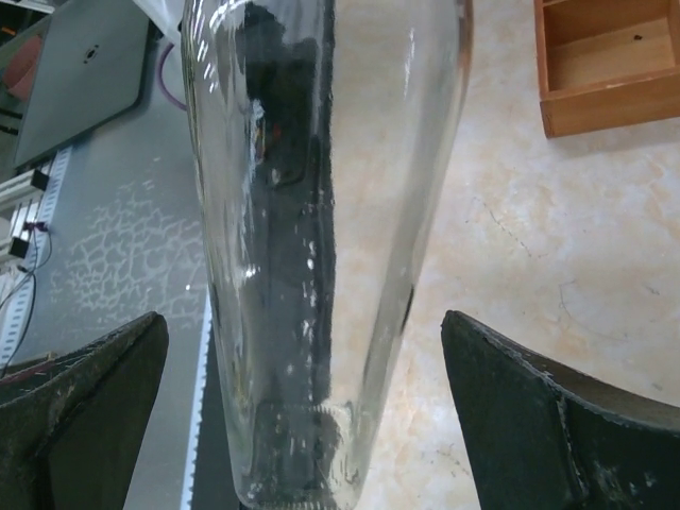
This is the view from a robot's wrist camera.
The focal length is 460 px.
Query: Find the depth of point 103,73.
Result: Roughly 76 cm.
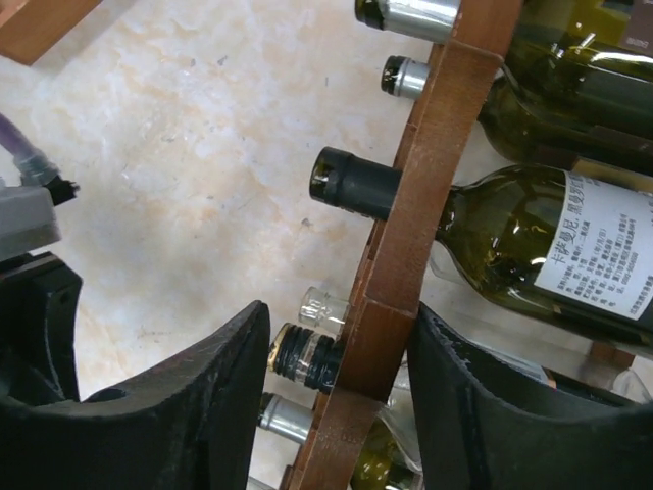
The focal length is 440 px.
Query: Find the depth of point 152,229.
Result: Roughly 40 cm.
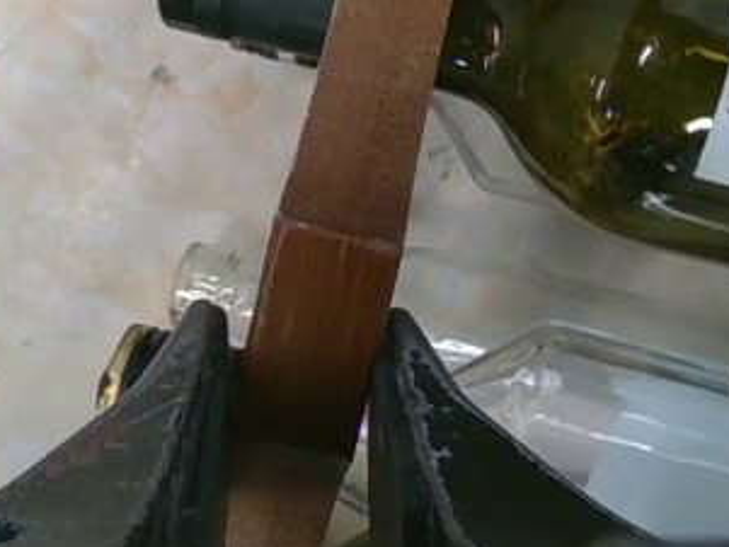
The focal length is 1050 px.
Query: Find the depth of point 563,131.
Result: Roughly 21 cm.
